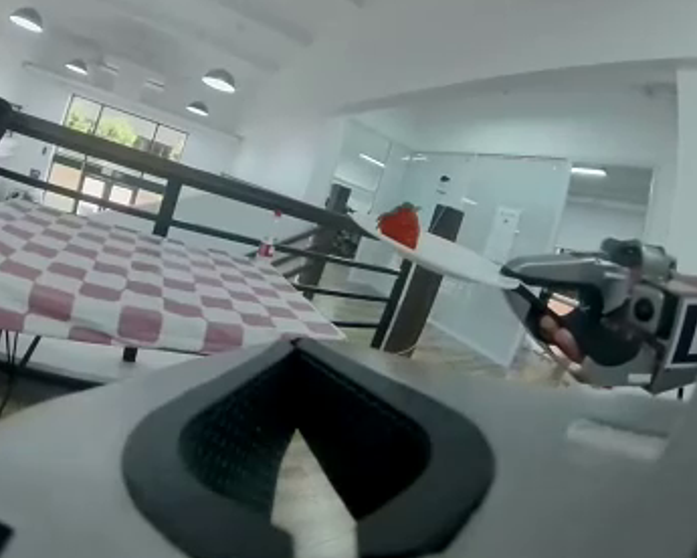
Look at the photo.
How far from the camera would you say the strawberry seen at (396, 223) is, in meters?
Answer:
About 0.244 m from the camera.
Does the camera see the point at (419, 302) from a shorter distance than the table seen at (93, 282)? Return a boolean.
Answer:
False
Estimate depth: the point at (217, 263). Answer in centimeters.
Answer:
It's 105.7 cm away.
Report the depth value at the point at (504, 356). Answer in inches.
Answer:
Depth: 148.4 in.
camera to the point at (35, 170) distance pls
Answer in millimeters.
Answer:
That's 4121 mm.
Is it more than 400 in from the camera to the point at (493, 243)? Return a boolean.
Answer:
False
